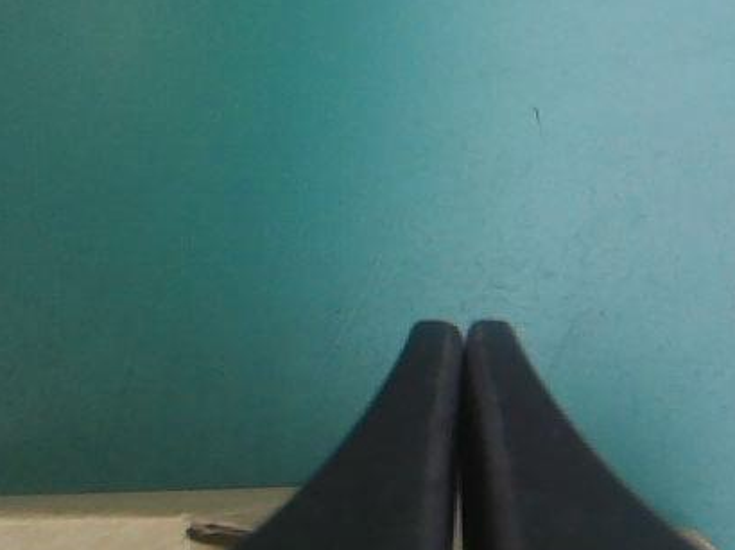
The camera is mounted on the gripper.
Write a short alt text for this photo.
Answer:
Two dark gripper fingers point at a smooth blue-green surface with a pale strip below it.
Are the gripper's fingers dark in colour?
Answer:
Yes, they are dark.
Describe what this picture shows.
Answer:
A close view of a plain teal surface with a few faint marks, a beige edge along the bottom, a small brown piece near it, and a pair of black gripper fingers in front.
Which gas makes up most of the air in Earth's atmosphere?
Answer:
Nitrogen
Find: distance between gripper tips and the point at pixel column 597, row 33. (in centimeters) Answer in a sentence.
Answer:
The point at pixel column 597, row 33 is located 27.8 cm from the end effector's fingertips.
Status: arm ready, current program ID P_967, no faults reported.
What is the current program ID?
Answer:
P_967
